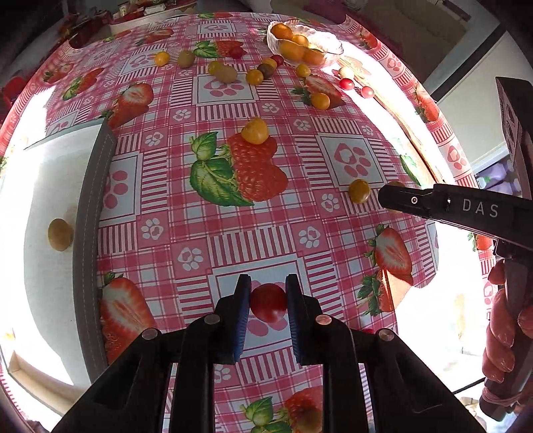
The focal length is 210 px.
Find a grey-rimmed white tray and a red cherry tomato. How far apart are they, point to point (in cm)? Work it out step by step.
Grey-rimmed white tray: at (91, 213), depth: about 12.0 cm
Red cherry tomato: at (268, 302), depth: about 10.9 cm
Offset across the image: about 15.3 cm
Depth offset = 12.0 - 10.9 = 1.1 cm
Distance = sqrt(offset across the image^2 + depth offset^2) = sqrt(15.3^2 + 1.1^2) = 15.3 cm
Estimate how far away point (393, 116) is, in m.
0.249
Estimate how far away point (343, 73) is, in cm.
23.9
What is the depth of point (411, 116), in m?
0.266
